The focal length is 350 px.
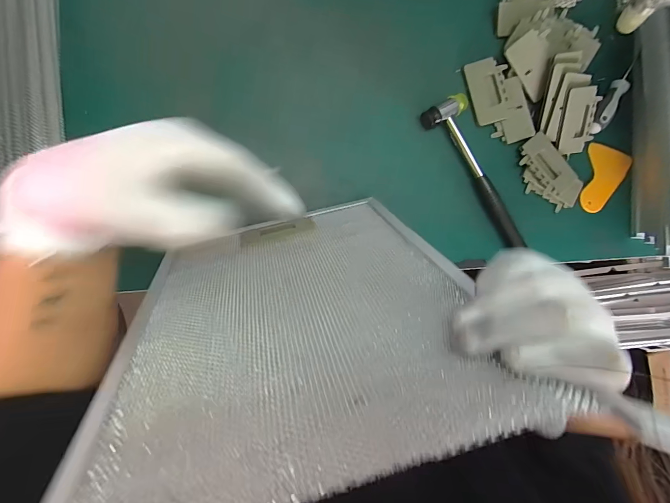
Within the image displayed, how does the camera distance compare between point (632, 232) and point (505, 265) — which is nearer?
point (505, 265)

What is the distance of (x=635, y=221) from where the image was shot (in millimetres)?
503

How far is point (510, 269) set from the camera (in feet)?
0.662

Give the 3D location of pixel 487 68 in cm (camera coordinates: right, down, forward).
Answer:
(20.7, -24.9, 48.0)

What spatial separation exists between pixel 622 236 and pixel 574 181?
12.0 cm

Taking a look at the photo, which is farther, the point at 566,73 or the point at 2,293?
the point at 566,73

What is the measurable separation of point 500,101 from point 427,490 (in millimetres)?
465

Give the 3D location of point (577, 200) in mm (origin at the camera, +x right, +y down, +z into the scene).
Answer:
(346, -73, 501)

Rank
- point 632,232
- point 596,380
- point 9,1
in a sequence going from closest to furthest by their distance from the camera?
point 596,380, point 9,1, point 632,232

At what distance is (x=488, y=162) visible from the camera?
500 millimetres

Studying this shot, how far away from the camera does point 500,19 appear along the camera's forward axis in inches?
18.92

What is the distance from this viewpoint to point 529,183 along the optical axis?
492mm

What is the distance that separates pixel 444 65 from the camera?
482 millimetres

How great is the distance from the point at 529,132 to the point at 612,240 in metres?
0.207

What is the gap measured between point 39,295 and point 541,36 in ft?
1.988

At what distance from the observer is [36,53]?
15.31 inches

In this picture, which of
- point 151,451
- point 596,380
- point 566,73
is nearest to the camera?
point 596,380

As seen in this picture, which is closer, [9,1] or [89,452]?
[89,452]

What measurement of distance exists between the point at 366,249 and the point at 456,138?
0.225m

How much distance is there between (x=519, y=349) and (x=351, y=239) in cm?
22.0

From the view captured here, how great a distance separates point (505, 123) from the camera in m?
0.488

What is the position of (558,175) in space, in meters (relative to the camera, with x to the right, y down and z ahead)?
(0.307, -0.105, 0.485)

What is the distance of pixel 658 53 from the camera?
0.448 meters
